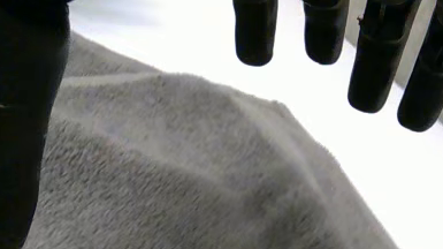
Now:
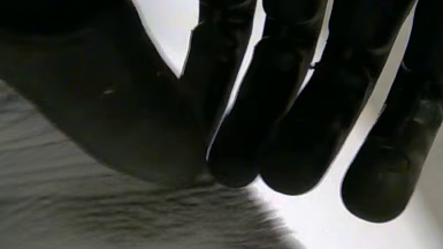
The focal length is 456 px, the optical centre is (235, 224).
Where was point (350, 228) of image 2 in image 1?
[364, 121]
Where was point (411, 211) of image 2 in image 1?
hidden
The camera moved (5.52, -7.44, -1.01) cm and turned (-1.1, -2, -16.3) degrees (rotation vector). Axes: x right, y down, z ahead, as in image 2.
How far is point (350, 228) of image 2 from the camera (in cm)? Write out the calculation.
Match in image 1: (364, 121)
Lens distortion: small
Without the rotation = (364, 121) rotated by (1.1, 2, 16.3) degrees = (407, 154)
Parallax in y = 154 - 228 = -74 px
Pixels from centre = 154 - 224 = -70 px
Depth = (focal length * move down - pixels from centre * move ahead) / parallax = (456 * (-7.44) - (-70) * (-1.01)) / (-74) = (-3392.64 - 70.7) / (-74) = -3463.34 / (-74) = 46.8 cm
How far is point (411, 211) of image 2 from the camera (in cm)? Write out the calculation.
Match in image 1: hidden, so can't triangulate
Estimated depth ~ 58.1 cm
